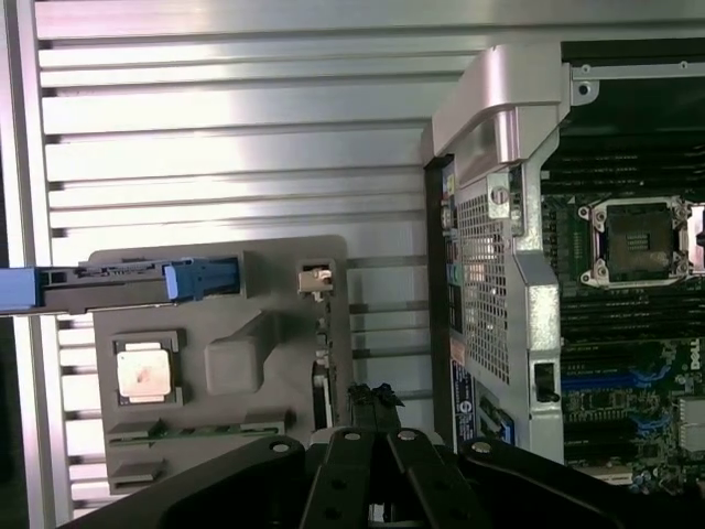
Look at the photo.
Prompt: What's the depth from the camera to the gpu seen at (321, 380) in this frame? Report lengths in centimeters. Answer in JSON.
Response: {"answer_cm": 30.3}

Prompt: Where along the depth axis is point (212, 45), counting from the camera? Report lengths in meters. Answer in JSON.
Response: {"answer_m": 0.369}

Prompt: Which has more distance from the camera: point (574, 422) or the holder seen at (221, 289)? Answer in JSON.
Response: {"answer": "point (574, 422)"}

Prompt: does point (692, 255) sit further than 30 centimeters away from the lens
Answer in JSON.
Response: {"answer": true}

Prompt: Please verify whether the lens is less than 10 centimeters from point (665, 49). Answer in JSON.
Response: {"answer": false}

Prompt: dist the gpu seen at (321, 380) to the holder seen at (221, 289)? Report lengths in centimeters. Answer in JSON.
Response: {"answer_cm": 9.4}

